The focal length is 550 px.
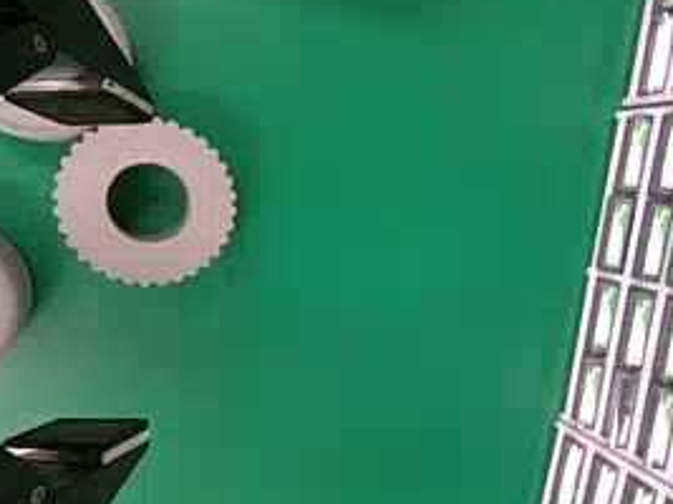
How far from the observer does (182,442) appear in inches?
16.99

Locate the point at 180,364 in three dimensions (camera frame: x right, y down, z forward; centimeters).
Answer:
(-11.7, 8.5, 42.3)

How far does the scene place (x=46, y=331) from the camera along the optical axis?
1.284 ft

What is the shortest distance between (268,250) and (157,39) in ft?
0.544

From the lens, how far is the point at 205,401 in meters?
0.433

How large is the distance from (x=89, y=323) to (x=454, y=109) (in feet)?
1.091

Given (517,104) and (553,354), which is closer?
(517,104)

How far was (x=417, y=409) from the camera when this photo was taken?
1.632 feet

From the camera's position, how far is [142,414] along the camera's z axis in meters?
0.419

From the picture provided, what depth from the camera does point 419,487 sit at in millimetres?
510

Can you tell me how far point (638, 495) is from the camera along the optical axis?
45.5 centimetres

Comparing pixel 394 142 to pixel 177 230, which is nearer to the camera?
pixel 177 230

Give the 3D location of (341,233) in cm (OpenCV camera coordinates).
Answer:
(0.5, -1.5, 45.0)

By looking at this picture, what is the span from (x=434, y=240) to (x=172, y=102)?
0.777 ft

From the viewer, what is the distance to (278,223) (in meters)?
0.432

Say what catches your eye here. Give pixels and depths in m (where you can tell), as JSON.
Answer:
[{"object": "toothed gray ring", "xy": [207, 202]}, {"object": "worktop", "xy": [399, 278], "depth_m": 0.473}]

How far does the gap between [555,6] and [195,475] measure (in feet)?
1.679
